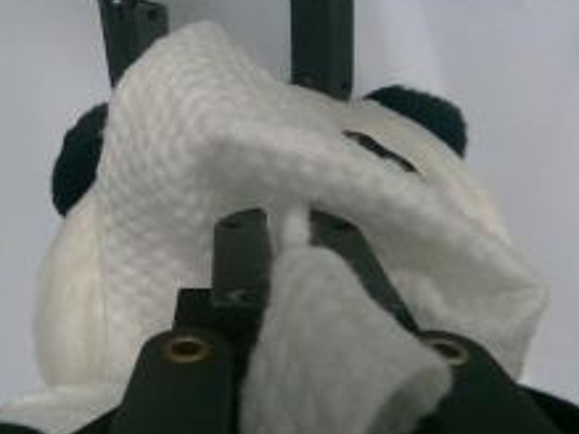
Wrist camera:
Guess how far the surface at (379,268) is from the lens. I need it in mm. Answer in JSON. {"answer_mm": 90}
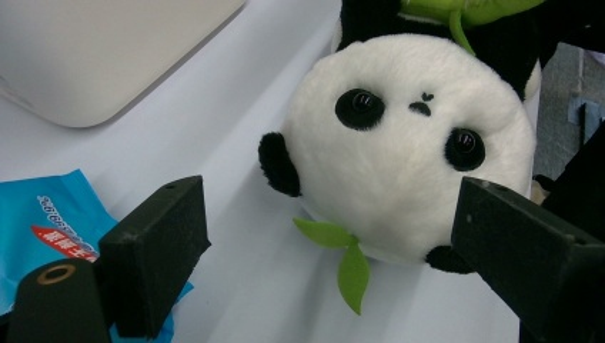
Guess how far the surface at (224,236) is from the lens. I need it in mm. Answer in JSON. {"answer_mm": 213}
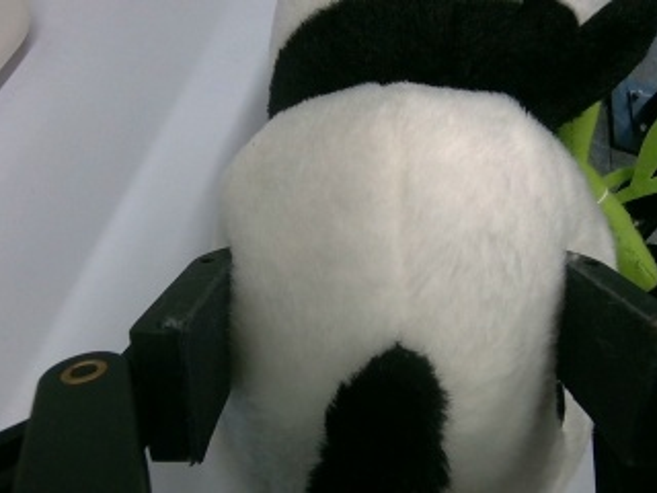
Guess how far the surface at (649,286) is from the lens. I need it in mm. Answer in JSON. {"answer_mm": 138}
